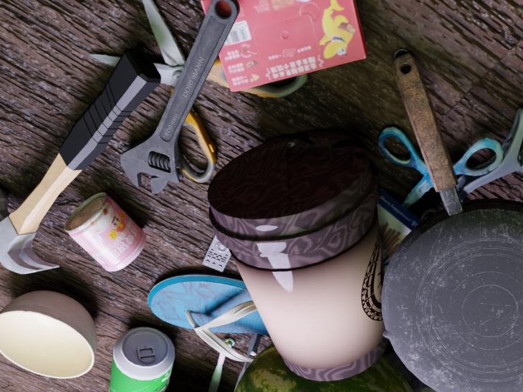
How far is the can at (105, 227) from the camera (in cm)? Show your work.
Edges: (78, 206), (133, 260)
Actual size ~ 9.4 cm
Size in pixels = sqrt((133 - 78)**2 + (260 - 206)**2) = 77 px
Focal length ~ 660 px
Distance from the camera = focal length * actual size / size in pixels = 660 * 9.4 / 77 = 80.6 cm
